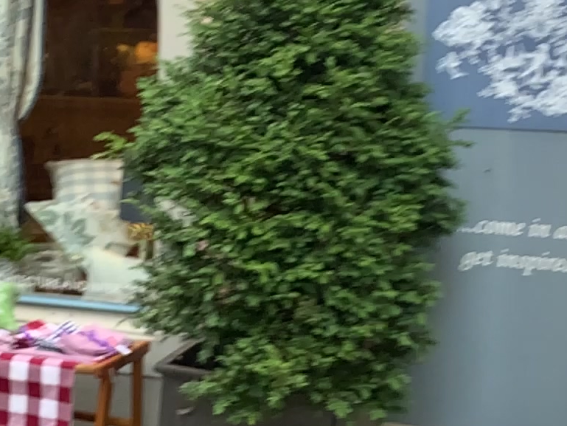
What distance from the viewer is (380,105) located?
3.13m

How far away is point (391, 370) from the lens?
328cm

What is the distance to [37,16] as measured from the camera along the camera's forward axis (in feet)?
15.5

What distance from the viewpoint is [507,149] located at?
3.71 meters

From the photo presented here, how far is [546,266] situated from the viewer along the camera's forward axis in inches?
146

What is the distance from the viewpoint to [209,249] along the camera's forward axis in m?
3.12

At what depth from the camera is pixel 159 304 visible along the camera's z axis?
11.3 ft

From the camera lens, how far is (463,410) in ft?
12.4

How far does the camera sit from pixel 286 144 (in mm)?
2991
